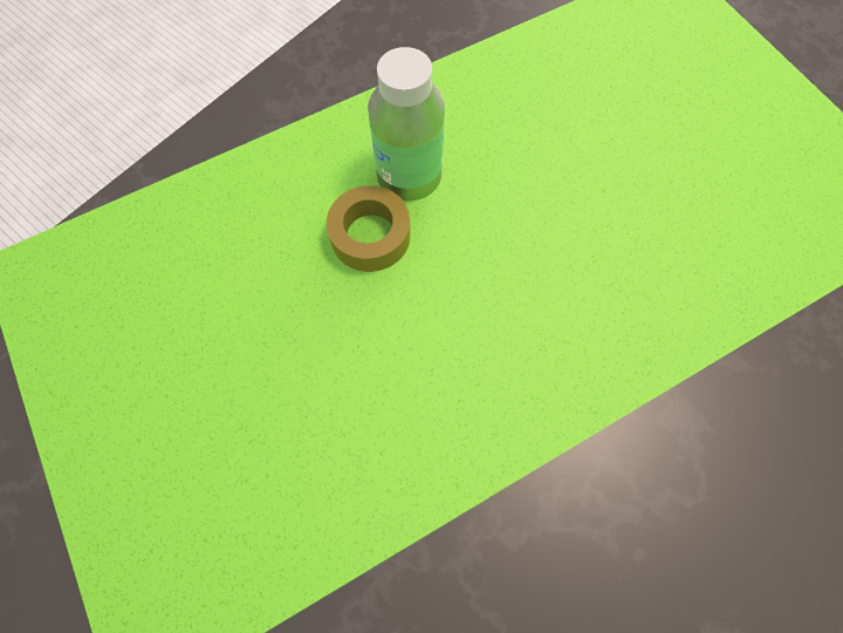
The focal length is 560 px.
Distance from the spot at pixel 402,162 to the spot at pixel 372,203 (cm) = 3.6
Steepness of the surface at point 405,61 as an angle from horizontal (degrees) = 0
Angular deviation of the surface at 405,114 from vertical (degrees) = 28
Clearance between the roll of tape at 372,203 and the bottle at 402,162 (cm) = 0.6
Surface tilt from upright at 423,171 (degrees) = 0
